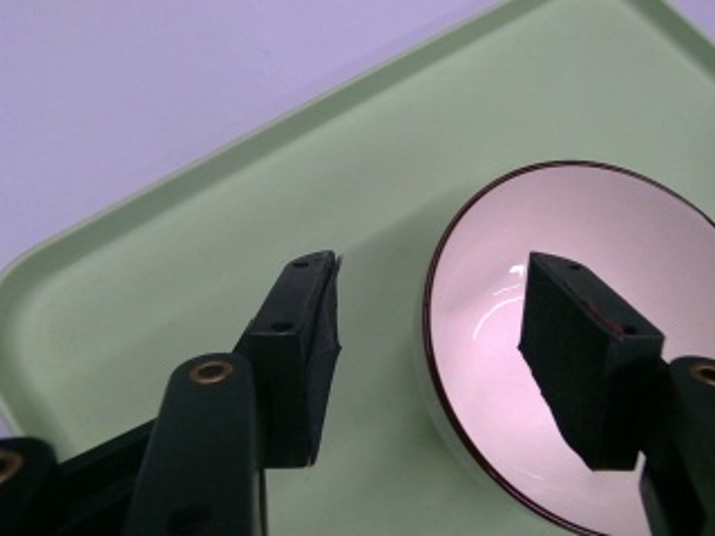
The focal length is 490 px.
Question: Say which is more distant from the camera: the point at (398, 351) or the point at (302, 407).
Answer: It would be the point at (398, 351).

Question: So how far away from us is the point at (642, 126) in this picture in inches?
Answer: About 11.6 inches from the camera.

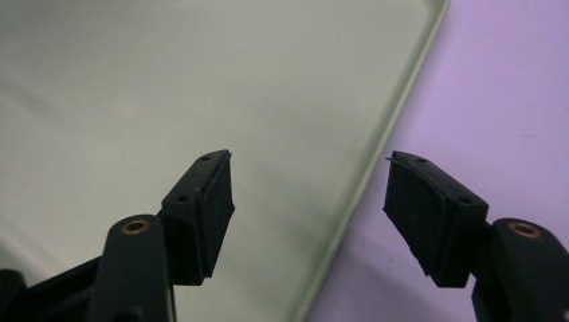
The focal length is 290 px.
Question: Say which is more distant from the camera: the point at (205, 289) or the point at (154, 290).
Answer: It would be the point at (205, 289).

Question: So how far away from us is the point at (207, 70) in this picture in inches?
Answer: About 7.6 inches from the camera.

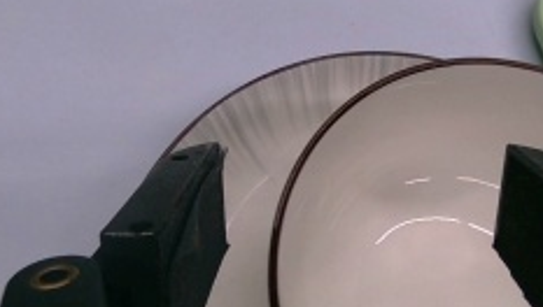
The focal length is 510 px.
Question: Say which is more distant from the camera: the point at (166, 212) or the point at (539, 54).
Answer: It would be the point at (539, 54).

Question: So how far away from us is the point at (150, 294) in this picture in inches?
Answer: About 2.9 inches from the camera.

